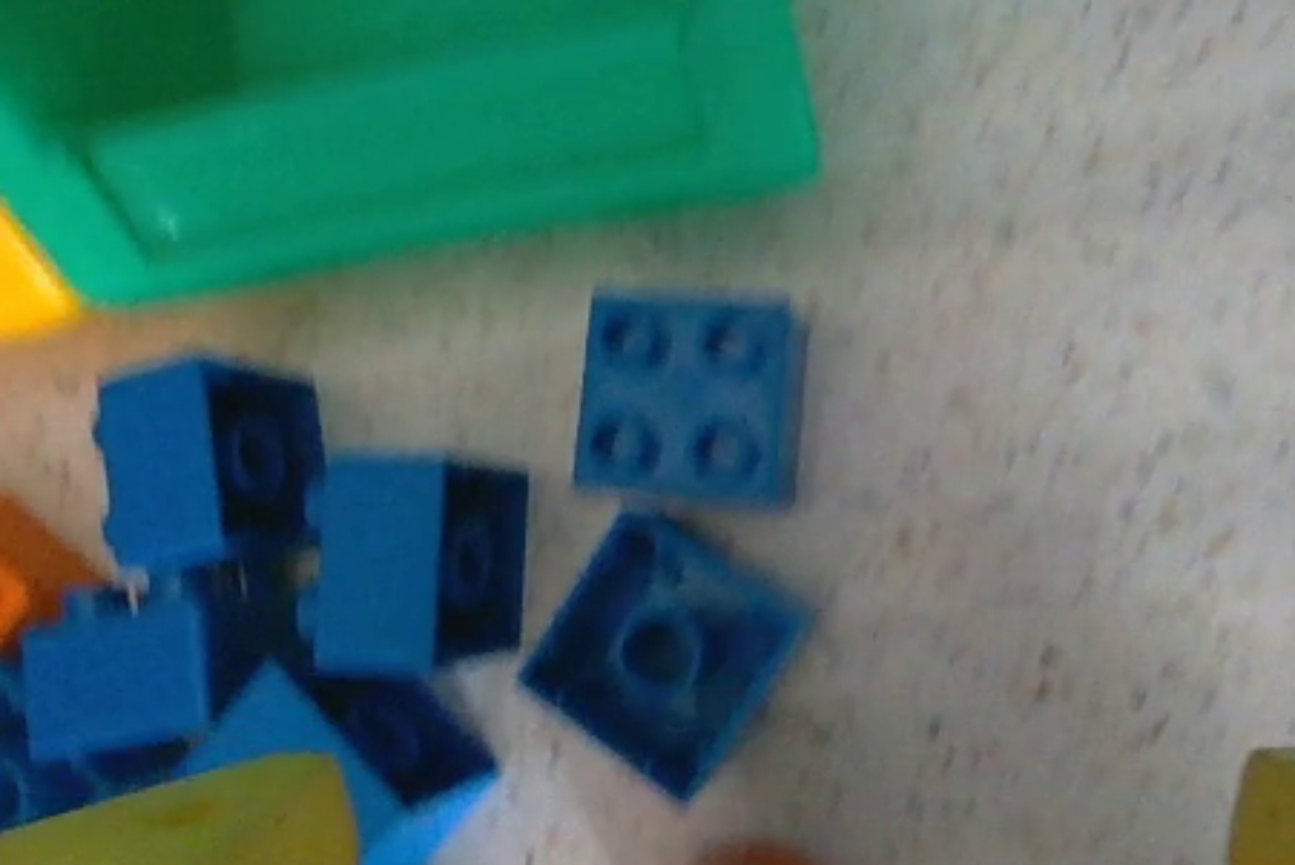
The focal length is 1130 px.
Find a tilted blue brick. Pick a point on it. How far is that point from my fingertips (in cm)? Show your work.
Where the fingertips would meet: at (790, 808), depth ≈ 9.3 cm
Tilted blue brick: at (667, 653), depth ≈ 16.7 cm
Ahead = object depth - fingertip depth = 16.7 - 9.3 = 7.4 cm
Right of the fingertips ≈ -1.7 cm
Down from the fingertips ≈ 0.4 cm
Distance = sqrt(ahead^2 + right^2 + down^2) = sqrt(7.4^2 + (-1.7)^2 + 0.4^2) = 7.6 cm
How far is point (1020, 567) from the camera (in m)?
0.18
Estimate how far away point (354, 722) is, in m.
0.17
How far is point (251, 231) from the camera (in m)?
0.17
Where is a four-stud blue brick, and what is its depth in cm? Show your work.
Pixel: (690, 398)
Opposite edges: (581, 388), (801, 406)
Span in the image = sqrt((801 - 581)^2 + (406 - 388)^2) = 221 px
Real span ≈ 3.4 cm
Depth = focal length * real span / span in the image = 1130 * 3.4 / 221 = 17.4 cm
